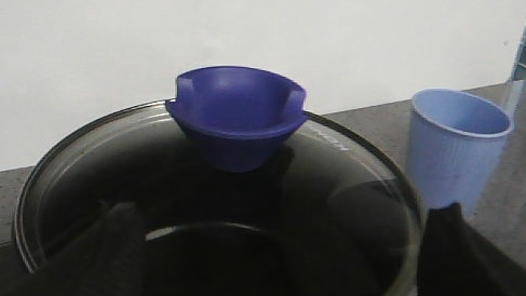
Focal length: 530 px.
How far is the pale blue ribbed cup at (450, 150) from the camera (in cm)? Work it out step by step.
Physical span ≈ 7.1 cm
Edge pixels: (408, 143), (498, 159)
Span in the image = √((498 - 408)² + (159 - 143)²) = 91 px
Depth = focal length × physical span / span in the image = 530 × 7.1 / 91 = 41.4 cm
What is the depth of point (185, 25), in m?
0.481
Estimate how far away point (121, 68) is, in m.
0.468
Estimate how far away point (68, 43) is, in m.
0.436
